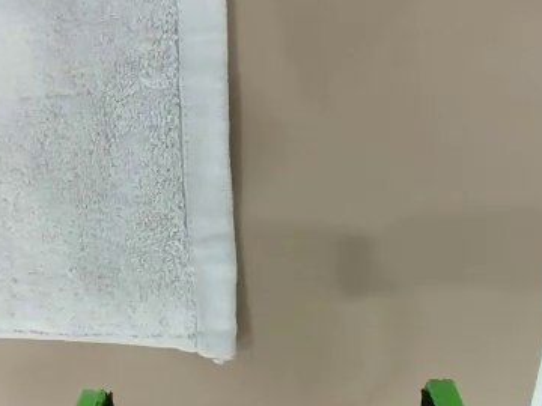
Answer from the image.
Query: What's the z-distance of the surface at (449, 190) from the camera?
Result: Around 198 mm
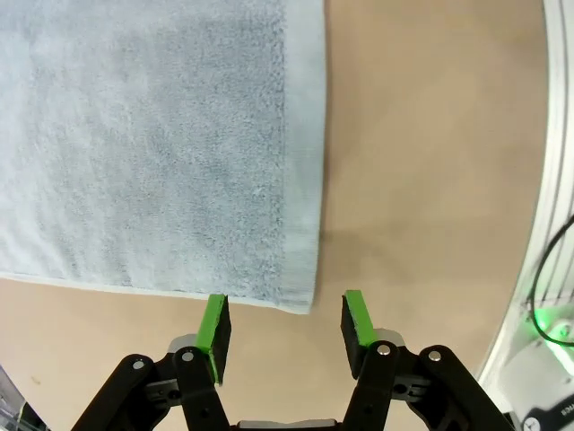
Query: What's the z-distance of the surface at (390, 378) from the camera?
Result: Around 88 mm
